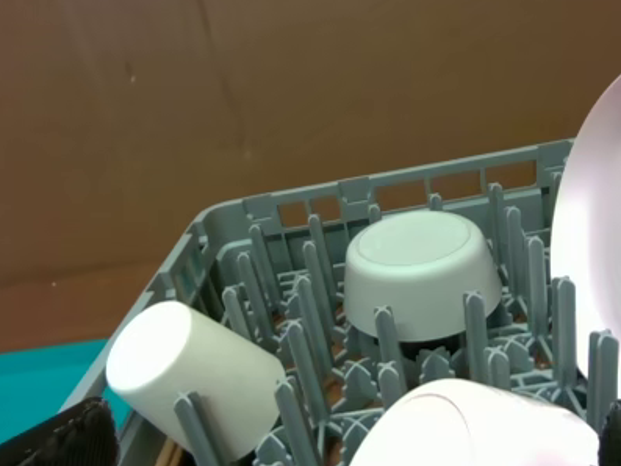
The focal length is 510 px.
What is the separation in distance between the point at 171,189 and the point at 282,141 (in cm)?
15.3

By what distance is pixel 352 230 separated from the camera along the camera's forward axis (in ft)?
1.62

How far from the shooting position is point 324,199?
0.49m

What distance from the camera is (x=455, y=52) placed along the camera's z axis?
532 mm

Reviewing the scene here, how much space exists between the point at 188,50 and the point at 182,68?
0.02 metres

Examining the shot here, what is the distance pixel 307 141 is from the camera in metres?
0.59

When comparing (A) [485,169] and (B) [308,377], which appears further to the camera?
(A) [485,169]

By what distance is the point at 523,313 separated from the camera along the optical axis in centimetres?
38.5

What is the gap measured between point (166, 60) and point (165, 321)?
369 mm

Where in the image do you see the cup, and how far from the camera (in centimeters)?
[188,371], 27.8 centimeters

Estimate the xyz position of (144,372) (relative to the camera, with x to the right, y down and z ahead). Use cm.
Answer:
(-8.6, 7.3, 27.2)

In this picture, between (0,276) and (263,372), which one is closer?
(263,372)

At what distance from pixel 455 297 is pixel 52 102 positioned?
1.703 feet

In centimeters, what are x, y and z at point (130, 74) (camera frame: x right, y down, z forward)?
(-19.6, -17.5, 57.9)

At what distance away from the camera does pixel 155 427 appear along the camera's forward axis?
0.997ft

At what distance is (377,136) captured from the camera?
580 mm

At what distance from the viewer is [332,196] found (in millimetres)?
482

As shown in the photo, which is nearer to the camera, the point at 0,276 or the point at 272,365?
the point at 272,365
